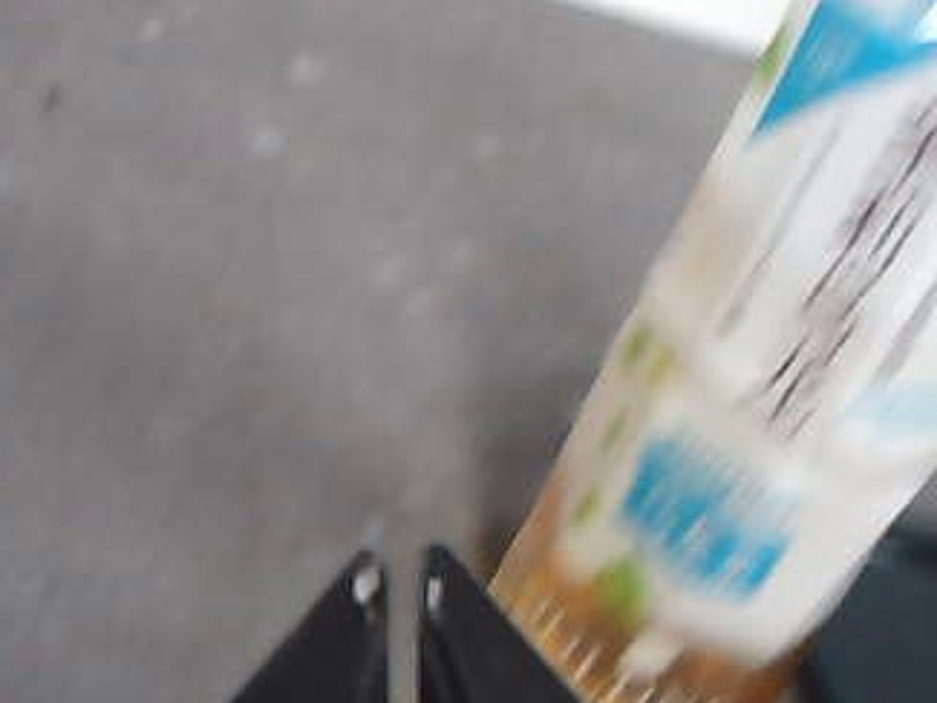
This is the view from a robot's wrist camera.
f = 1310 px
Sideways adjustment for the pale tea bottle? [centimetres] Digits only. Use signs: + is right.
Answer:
7.1
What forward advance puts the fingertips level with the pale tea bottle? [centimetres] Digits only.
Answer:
9.3
